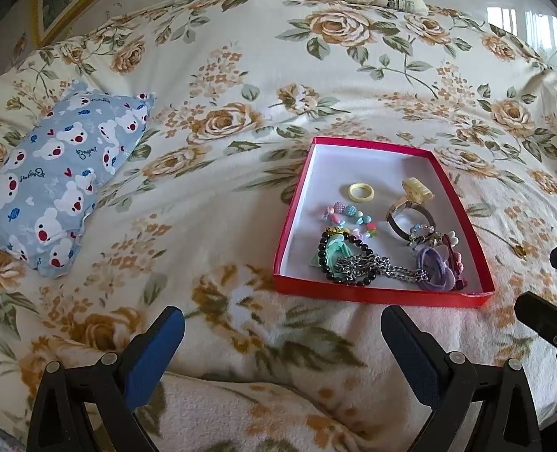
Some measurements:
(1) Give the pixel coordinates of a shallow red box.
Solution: x=380, y=296
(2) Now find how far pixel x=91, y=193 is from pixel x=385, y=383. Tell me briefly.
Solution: I'd say 62.2 cm.
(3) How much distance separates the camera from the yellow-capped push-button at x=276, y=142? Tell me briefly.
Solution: I don't see the yellow-capped push-button anywhere in the frame.
